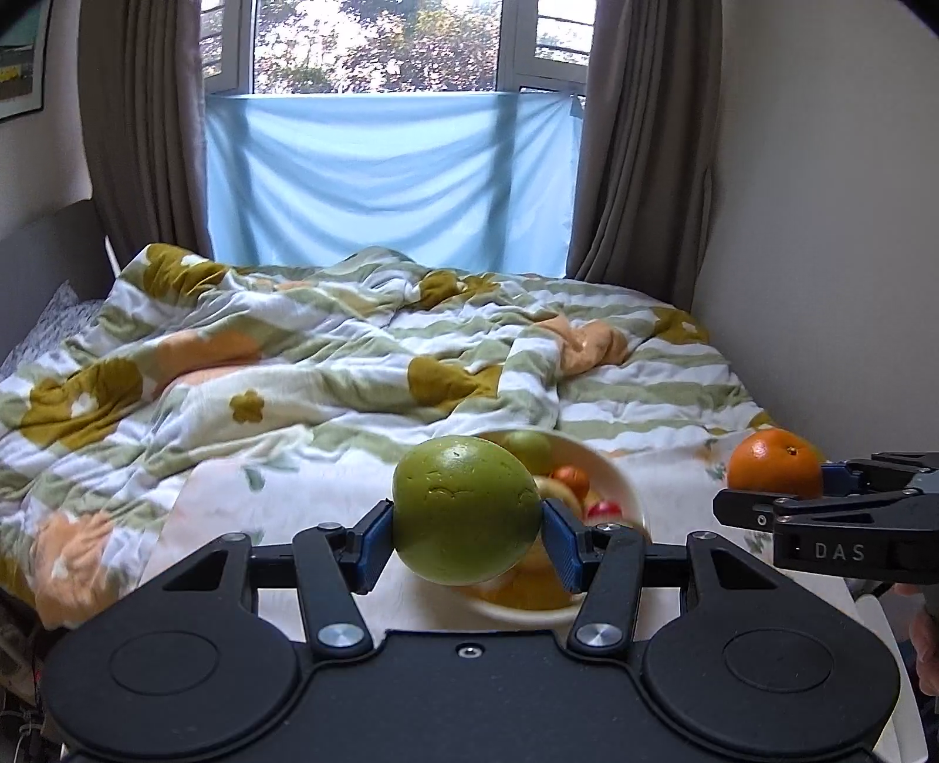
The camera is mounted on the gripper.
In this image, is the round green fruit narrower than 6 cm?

Yes

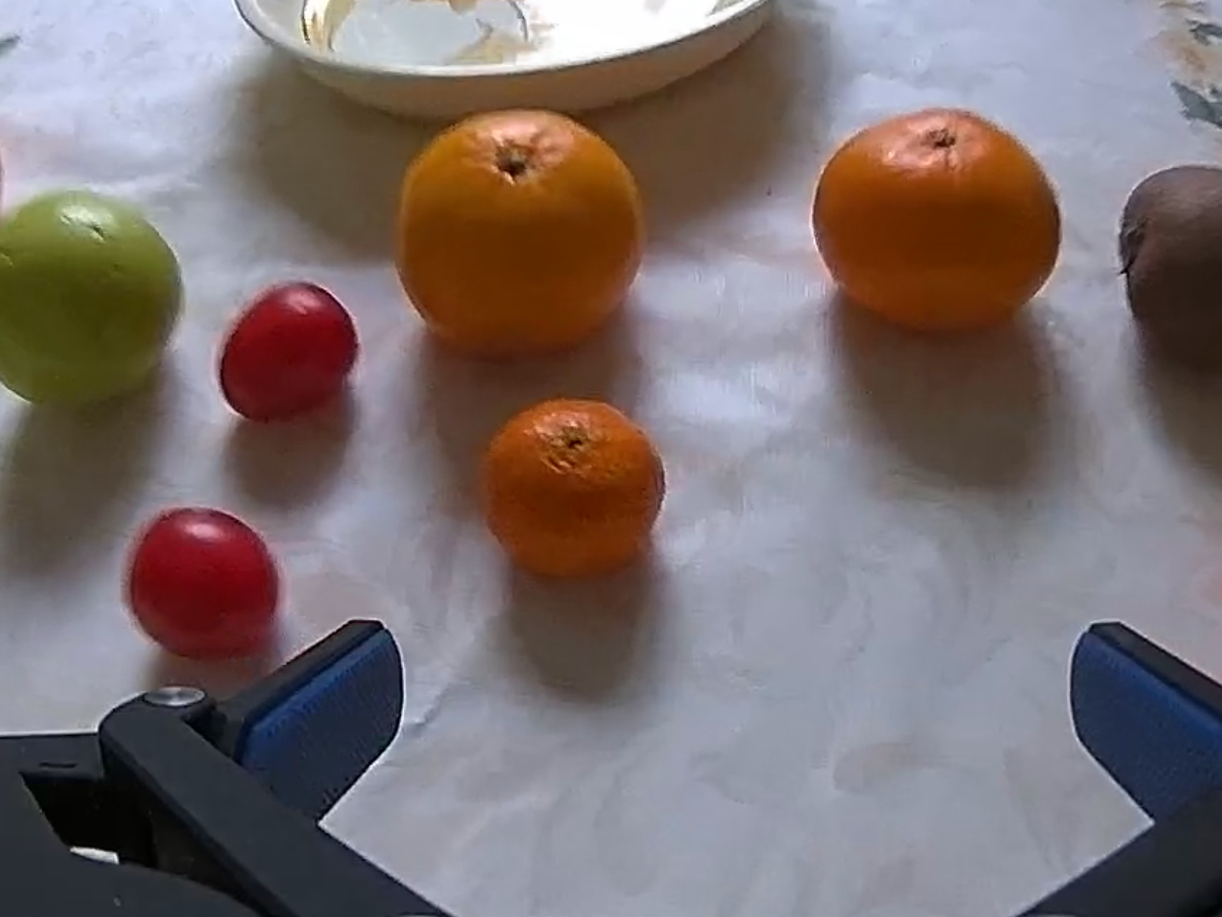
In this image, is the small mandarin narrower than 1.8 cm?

No

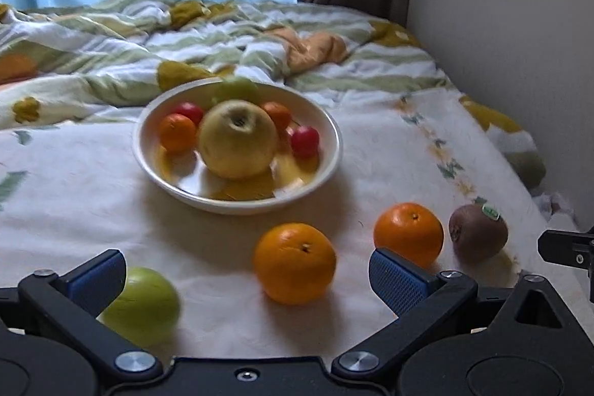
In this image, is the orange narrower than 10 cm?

Yes

